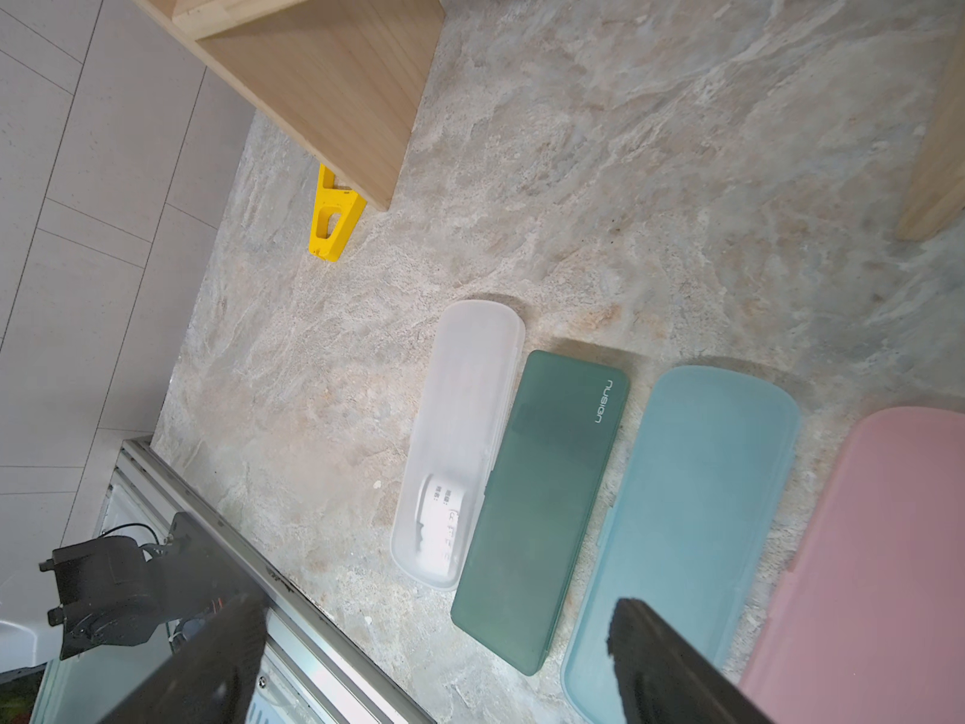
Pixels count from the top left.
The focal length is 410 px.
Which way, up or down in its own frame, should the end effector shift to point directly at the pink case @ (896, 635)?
down
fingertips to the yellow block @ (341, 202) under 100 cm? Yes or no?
yes
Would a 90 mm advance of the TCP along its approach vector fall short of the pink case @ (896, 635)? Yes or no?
no
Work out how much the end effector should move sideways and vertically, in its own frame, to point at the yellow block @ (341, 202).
left: 10.9 cm, then up: 5.1 cm
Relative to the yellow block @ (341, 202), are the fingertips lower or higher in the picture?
lower
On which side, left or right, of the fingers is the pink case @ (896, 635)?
right
